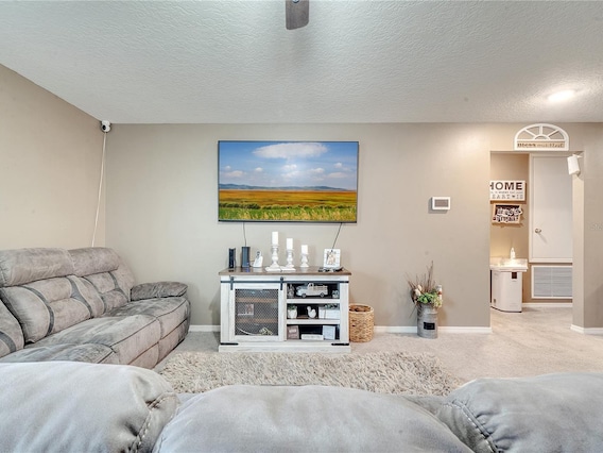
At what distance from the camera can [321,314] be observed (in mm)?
2972

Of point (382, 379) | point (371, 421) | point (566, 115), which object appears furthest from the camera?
point (566, 115)

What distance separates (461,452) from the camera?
38 centimetres

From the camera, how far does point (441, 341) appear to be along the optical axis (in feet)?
10.7

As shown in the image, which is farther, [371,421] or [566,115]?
[566,115]

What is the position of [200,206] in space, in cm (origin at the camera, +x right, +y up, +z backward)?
(-131, 25, -349)

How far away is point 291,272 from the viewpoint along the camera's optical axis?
294 cm

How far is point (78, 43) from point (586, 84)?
427 centimetres

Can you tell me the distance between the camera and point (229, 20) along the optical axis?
1.77m

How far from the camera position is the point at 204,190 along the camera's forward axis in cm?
349

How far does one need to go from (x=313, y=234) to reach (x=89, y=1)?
2.81 metres

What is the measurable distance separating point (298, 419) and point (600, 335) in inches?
194

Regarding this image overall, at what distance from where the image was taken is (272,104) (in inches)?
117

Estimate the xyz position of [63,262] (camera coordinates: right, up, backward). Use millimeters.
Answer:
(-2083, -311, -2311)

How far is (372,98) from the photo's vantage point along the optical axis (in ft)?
9.38

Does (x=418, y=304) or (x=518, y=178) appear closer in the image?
(x=418, y=304)

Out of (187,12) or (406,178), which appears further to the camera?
(406,178)

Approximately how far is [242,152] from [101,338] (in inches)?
95.5

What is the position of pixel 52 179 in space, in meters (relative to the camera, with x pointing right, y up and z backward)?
(-2.53, 0.48, -2.68)

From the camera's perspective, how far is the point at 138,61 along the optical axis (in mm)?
2150

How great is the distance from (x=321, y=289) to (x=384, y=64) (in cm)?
219

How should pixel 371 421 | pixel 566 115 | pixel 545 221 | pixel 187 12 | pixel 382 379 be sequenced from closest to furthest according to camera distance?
pixel 371 421 → pixel 187 12 → pixel 382 379 → pixel 566 115 → pixel 545 221

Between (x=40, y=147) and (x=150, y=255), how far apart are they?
61.7 inches
